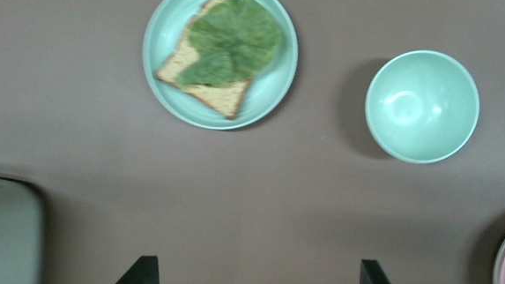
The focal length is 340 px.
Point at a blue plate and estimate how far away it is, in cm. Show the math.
Position in the image: (174, 12)
Endpoints: (143, 52), (297, 52)
Size in pixels = 297 - 143 = 154 px
Real size ~ 20.1 cm
Distance = focal length * real size / size in pixels = 340 * 20.1 / 154 = 44.4 cm
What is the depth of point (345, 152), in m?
0.461
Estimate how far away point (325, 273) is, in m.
0.466
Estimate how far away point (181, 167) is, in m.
0.467
